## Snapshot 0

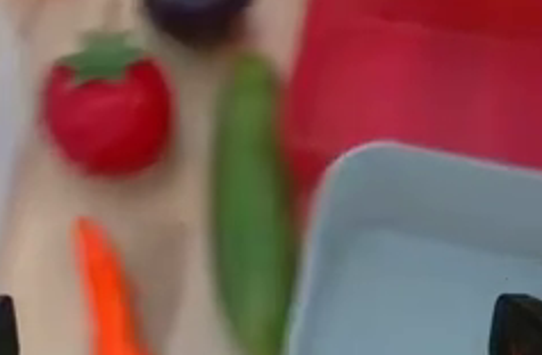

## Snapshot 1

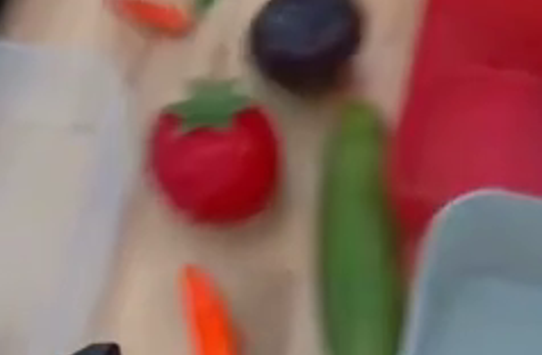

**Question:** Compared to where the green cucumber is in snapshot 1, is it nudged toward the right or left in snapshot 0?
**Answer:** left

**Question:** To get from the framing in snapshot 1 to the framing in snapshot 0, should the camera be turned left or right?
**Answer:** right

